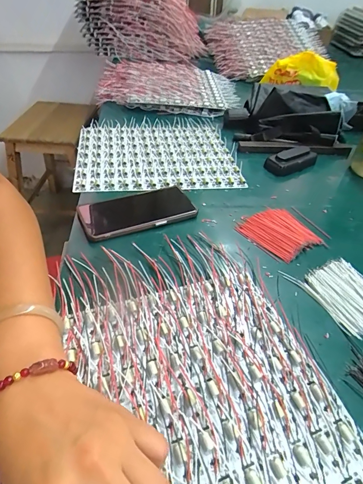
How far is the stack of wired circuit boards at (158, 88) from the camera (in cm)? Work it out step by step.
Edges: (98, 83), (240, 98)
True span: about 39.2 cm
Span in the image = sqrt((240 - 98)^2 + (98 - 83)^2) = 143 px
Focal length: about 310 px
Depth = focal length * true span / span in the image = 310 * 39.2 / 143 = 85.0 cm
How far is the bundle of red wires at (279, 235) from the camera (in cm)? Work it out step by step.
Edges: (235, 227), (323, 243)
True span: about 12.8 cm
Span in the image = sqrt((323 - 235)^2 + (243 - 227)^2) = 89 px
Depth = focal length * true span / span in the image = 310 * 12.8 / 89 = 44.6 cm
